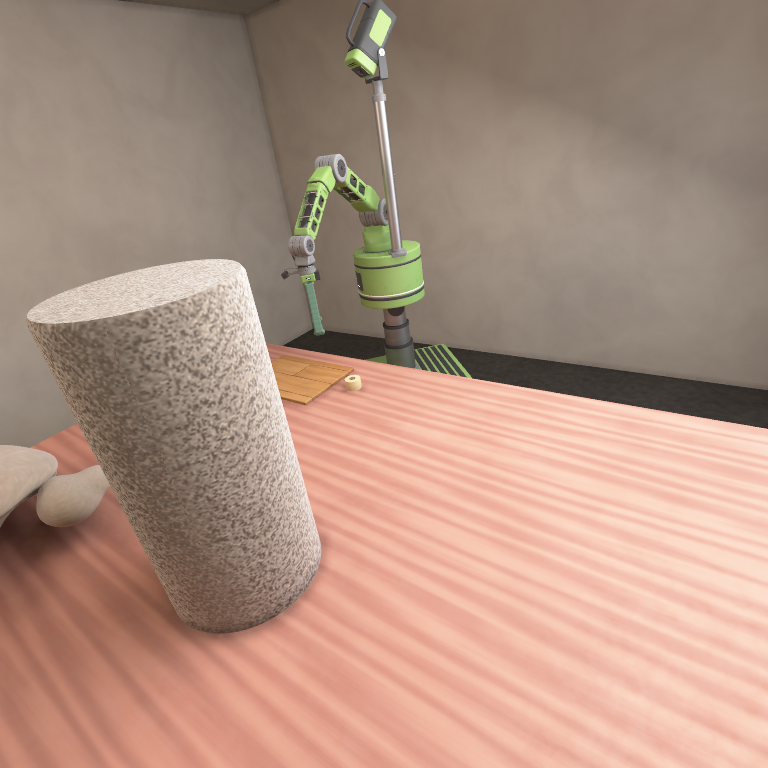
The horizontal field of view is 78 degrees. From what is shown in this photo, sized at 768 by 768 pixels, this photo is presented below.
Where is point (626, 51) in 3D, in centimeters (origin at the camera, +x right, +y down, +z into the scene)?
(132.1, -181.1, 256.8)

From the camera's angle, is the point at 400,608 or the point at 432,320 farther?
the point at 432,320

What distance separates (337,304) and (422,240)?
1.211 metres

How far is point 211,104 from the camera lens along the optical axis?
3.676 meters

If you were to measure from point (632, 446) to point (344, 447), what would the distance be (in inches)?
37.68

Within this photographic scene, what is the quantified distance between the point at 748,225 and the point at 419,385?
2.145m

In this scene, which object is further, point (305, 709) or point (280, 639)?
point (280, 639)

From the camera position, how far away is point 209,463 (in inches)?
35.68

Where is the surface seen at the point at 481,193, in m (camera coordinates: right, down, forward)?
(0.695, -1.359, 3.363)

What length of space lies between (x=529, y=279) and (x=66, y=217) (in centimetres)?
313.3

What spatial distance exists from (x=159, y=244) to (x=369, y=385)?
7.826 ft

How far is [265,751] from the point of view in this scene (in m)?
0.878

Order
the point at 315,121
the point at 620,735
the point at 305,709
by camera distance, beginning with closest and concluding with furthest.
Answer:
the point at 620,735 < the point at 305,709 < the point at 315,121

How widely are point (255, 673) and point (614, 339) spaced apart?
3121 mm

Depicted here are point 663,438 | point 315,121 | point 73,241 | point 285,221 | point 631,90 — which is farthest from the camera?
point 285,221

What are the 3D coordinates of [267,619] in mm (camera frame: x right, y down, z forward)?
(-277, 559, 1120)

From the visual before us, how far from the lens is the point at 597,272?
3.171 meters

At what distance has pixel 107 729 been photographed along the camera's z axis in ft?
3.121

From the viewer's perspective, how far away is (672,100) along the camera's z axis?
2555mm

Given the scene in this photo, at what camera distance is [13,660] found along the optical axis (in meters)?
1.121

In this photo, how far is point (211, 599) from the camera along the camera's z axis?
1052 millimetres

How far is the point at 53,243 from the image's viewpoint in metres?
2.966

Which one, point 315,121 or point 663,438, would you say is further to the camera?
point 315,121
